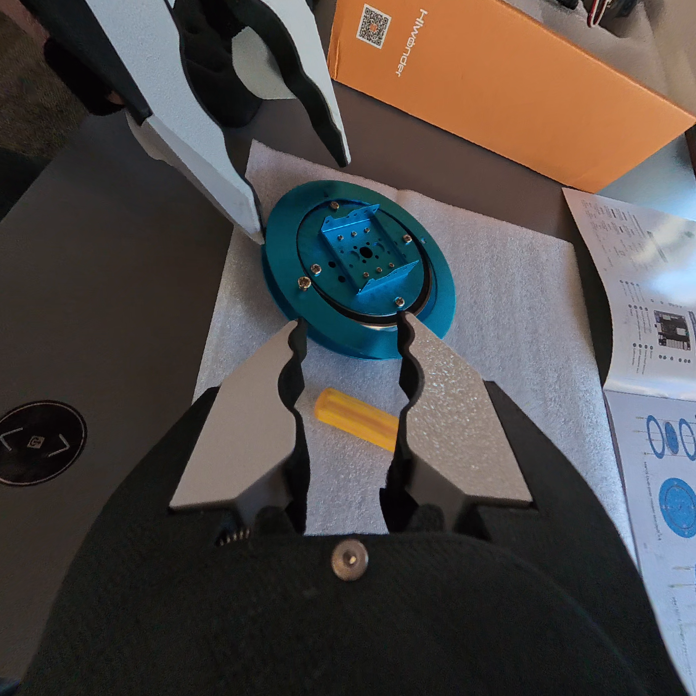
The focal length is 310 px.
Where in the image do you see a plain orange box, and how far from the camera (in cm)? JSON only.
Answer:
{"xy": [504, 87], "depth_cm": 23.4}

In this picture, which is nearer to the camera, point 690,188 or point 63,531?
point 63,531

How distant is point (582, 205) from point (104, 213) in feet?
1.28

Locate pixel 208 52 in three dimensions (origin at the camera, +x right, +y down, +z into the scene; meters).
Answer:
(-0.090, -0.191, 0.200)

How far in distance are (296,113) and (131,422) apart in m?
0.24

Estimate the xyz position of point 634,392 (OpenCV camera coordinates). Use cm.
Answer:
(23.3, 3.6, 24.5)

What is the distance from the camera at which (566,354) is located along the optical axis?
9.11 inches

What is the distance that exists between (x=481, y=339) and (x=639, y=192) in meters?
0.31

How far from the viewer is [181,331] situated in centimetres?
16.5

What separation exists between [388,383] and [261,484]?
127 mm

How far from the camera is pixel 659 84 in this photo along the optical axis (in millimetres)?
249

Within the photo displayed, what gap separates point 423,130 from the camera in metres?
0.27

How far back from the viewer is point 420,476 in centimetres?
6.9

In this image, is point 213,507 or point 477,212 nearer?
point 213,507

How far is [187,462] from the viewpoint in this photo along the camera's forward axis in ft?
0.23

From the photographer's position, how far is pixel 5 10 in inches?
4.84

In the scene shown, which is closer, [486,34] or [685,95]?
[486,34]

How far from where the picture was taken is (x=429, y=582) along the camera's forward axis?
47 millimetres

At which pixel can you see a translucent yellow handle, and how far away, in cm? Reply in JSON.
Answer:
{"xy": [355, 417], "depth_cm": 15.7}
